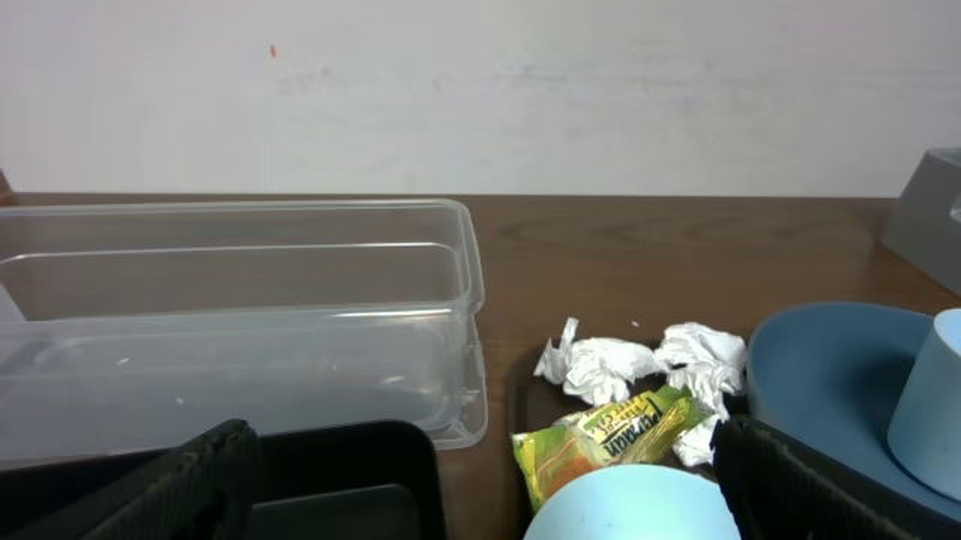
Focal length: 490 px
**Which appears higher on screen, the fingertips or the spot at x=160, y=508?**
the fingertips

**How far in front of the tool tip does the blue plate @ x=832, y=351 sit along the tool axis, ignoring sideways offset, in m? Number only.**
0.210

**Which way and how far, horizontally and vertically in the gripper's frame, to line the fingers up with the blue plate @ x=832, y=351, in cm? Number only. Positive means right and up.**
(+24.5, -12.8)

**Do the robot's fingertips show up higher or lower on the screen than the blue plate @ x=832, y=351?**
lower

